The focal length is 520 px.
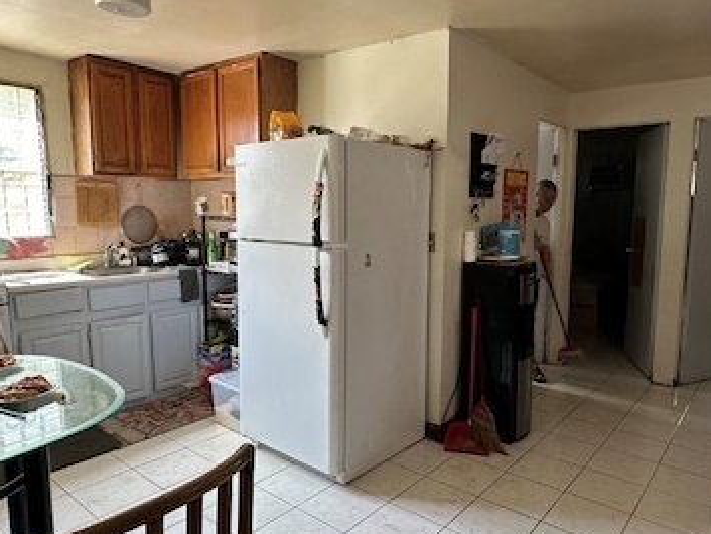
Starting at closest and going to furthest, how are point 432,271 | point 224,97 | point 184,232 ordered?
point 432,271
point 224,97
point 184,232

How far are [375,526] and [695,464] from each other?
185 centimetres

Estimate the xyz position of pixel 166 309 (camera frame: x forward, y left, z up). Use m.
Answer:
(3.87, 1.36, -0.31)

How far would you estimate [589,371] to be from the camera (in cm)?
432

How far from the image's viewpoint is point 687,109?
3.69 meters

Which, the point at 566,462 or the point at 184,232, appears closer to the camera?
the point at 566,462

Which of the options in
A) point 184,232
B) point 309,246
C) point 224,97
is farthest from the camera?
point 184,232

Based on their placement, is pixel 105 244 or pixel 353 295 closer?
pixel 353 295

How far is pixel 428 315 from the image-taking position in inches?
121

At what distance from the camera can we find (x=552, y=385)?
4.01 m

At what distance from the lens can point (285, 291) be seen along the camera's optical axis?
2.70m

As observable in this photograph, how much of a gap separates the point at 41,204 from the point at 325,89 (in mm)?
2211

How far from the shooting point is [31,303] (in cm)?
323

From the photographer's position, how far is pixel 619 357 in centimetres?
471

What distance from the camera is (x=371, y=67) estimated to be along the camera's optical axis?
10.5 feet

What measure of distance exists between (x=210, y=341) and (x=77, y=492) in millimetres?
1576

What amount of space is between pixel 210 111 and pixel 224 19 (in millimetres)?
1135

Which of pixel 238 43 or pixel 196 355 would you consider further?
pixel 196 355

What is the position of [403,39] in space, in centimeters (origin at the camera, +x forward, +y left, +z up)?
(302, -29, 133)

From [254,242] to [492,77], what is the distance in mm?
1802

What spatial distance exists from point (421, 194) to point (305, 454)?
1.54 meters

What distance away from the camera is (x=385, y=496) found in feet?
8.27

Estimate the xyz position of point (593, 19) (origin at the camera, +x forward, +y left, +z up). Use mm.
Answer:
(2610, -1237, 1278)
